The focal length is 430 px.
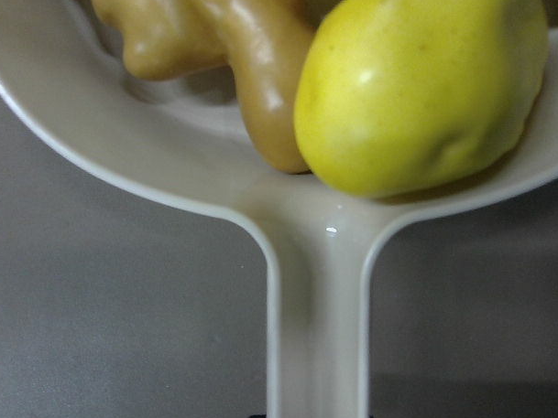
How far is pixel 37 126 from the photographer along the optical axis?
0.147m

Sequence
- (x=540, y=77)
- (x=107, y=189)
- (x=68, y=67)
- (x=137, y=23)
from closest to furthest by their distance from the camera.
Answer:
1. (x=540, y=77)
2. (x=137, y=23)
3. (x=68, y=67)
4. (x=107, y=189)

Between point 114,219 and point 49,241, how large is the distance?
35mm

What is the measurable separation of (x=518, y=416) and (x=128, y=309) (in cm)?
21.0

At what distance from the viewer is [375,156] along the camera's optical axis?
0.387ft

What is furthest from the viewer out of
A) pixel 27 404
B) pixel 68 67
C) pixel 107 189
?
pixel 27 404

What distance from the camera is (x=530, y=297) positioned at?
20.1 centimetres

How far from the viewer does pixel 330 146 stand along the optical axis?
122 mm

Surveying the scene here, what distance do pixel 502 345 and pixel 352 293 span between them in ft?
0.369

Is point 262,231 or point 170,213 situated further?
point 170,213

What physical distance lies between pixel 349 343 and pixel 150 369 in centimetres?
12.2

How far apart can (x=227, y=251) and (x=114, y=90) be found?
86mm

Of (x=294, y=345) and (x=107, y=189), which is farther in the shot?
(x=107, y=189)

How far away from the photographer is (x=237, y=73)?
0.478 ft

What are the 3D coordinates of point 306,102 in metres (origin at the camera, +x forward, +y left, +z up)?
(0.126, -0.008, 0.031)

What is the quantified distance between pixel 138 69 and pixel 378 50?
0.293ft

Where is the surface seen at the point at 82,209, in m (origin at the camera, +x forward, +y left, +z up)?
(0.197, 0.090, 0.000)

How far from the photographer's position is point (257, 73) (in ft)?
0.457

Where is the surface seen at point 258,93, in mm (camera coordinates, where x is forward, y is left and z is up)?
(141, 7, 38)

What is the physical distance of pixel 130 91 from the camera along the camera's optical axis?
0.590ft

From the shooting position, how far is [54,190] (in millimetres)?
194

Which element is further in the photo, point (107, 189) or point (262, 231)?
point (107, 189)

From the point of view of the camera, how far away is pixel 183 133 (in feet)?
0.590
